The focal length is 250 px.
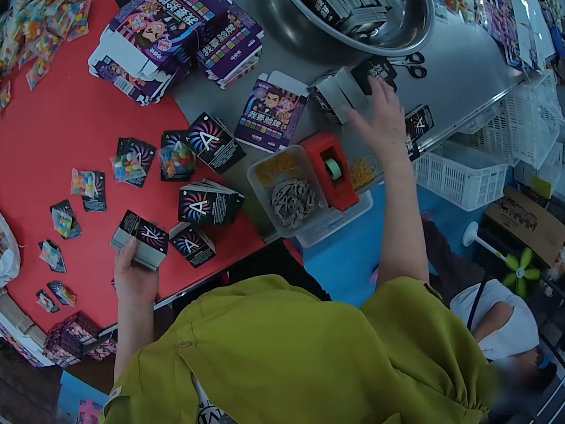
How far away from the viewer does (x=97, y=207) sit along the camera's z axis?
1.301 ft

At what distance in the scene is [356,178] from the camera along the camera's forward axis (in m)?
0.514

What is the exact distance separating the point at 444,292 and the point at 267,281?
112.0cm

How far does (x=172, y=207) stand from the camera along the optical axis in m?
0.435

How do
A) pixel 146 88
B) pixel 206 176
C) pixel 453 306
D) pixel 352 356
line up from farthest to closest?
1. pixel 453 306
2. pixel 206 176
3. pixel 146 88
4. pixel 352 356

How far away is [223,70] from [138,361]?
39.4 centimetres

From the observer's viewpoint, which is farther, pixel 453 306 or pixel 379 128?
pixel 453 306

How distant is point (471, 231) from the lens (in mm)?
1735

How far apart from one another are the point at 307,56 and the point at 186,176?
36.0 centimetres

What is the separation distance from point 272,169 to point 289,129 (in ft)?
0.271

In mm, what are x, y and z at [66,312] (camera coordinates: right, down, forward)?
(-627, 293, 457)

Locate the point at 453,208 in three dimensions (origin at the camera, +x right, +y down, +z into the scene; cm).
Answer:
(134.8, -3.3, 157.4)

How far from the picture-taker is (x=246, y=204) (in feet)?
1.699

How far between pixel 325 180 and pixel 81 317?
742 mm

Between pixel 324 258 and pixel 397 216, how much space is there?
98.2cm

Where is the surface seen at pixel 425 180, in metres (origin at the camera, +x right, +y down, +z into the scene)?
(0.723, -0.159, 1.075)

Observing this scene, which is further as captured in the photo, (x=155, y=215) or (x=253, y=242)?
(x=253, y=242)

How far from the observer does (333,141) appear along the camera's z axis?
0.411 meters

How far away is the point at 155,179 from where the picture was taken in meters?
0.410

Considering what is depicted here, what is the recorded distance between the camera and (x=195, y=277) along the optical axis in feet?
1.664

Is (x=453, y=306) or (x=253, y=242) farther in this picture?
(x=453, y=306)

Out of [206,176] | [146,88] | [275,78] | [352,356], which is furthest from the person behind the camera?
[206,176]

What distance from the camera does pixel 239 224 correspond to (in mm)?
486
